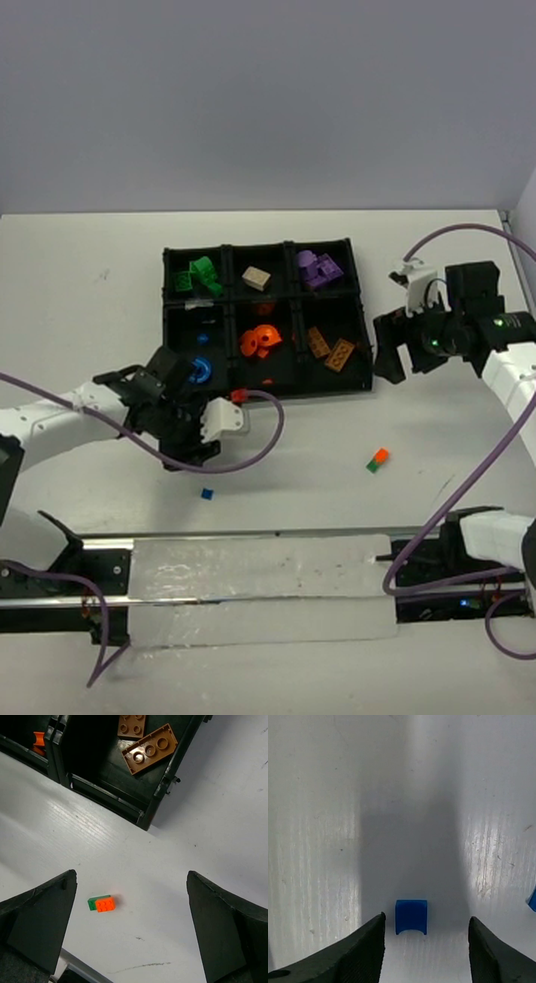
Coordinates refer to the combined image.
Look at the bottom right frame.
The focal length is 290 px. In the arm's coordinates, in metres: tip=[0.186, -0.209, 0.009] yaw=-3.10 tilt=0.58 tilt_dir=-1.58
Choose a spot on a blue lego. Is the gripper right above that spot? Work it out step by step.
Blue lego: pixel (412, 916)
Where the gripper would land: (425, 919)
Offset right in the image ~ -0.008 m
Offset up in the image ~ 0.001 m
Image right, in the arm's axes = (cos(yaw), sin(yaw)) = (cos(-3.10), sin(-3.10)) = (-0.999, -0.042)
Image up, in the arm's axes = (-sin(yaw), cos(yaw)) = (0.042, -0.999)
Move = offset right * image right + offset up * image up = -0.008 * (-0.999, -0.042) + 0.001 * (0.042, -0.999) = (0.008, -0.001) m
Target = tip + move = (0.186, -0.209) + (0.008, -0.001) = (0.194, -0.210) m
Length of the move = sqrt(0.008**2 + (-0.001)**2) = 0.008 m
Lined up (within 0.02 m)? 0.008 < 0.02, so yes
